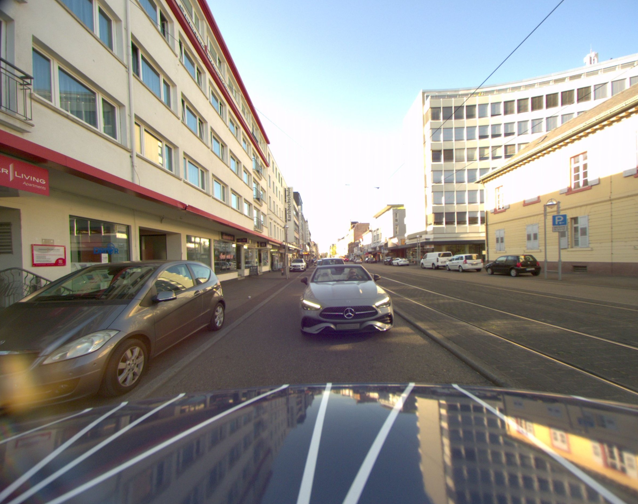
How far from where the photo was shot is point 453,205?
120 ft

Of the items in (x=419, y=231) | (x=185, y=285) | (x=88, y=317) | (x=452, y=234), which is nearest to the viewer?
(x=88, y=317)

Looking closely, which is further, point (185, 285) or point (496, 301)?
point (496, 301)

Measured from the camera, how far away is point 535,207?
18306 mm

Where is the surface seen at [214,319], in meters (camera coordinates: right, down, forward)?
(-2.28, 1.49, 5.47)

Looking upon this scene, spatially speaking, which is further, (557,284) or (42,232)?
(557,284)

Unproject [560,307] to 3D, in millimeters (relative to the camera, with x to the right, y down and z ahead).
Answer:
(6868, 1581, 6555)

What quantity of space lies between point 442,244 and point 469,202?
24.6ft

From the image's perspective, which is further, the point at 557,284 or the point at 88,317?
the point at 557,284

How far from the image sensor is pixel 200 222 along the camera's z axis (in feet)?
36.4

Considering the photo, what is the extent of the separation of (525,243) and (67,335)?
2576cm

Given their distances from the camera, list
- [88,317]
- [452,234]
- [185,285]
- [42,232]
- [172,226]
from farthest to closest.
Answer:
[452,234] > [172,226] > [42,232] > [185,285] > [88,317]

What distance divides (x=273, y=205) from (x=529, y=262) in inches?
1085

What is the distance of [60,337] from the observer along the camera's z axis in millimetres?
2748

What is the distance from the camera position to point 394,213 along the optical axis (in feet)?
187

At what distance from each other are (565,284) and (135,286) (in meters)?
17.6

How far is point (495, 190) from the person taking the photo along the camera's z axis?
2278 centimetres

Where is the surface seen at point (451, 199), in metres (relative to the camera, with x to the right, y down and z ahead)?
(20.22, -7.95, 36.61)

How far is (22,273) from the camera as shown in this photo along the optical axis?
5.56m

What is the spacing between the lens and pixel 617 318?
17.6 feet

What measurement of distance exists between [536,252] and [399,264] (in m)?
22.2

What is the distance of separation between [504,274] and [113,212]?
2115cm

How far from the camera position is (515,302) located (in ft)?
24.9
